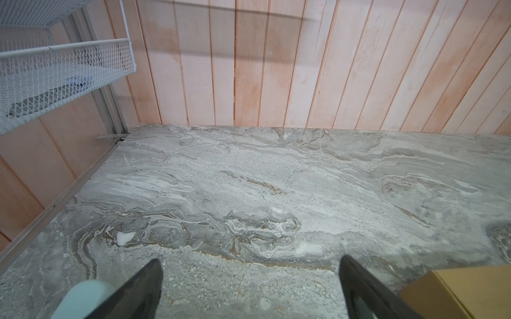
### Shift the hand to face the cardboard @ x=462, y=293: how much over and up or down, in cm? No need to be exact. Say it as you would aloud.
eighteen centimetres to the right; seven centimetres down

